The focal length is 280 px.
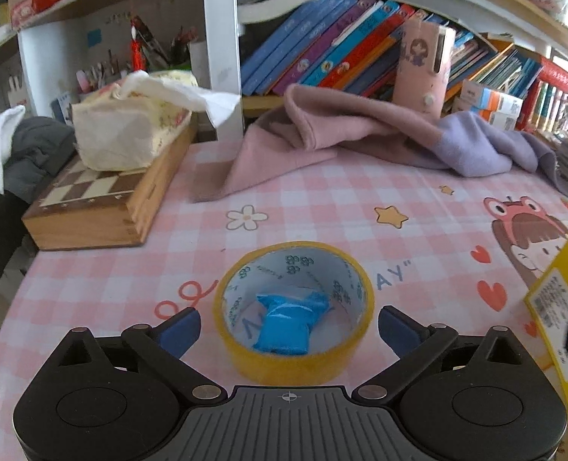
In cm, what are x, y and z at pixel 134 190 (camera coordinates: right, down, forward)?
(-13.0, -3.5, 22.1)

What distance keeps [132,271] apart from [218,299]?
0.377 ft

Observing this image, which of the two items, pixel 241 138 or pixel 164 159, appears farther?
pixel 241 138

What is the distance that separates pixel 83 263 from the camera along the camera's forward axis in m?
0.220

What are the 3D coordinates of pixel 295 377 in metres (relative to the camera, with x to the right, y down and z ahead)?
(0.006, 0.076, 0.133)

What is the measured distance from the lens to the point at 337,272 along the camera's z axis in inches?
6.89

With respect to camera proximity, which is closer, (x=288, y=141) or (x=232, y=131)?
(x=288, y=141)

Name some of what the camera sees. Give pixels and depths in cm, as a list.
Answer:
- tape roll (294,313): 16.4 cm

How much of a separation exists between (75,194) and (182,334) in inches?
8.23

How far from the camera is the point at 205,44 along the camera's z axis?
1.175 feet

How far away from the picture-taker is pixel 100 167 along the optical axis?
0.235m

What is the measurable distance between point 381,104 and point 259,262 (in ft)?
0.860

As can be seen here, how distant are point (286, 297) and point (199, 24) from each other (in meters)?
0.601

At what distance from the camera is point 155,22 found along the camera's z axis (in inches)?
18.41

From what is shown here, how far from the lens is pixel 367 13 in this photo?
13.45 inches

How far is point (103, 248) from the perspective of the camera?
0.235 m

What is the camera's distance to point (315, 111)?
0.323m

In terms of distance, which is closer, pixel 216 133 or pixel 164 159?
pixel 164 159
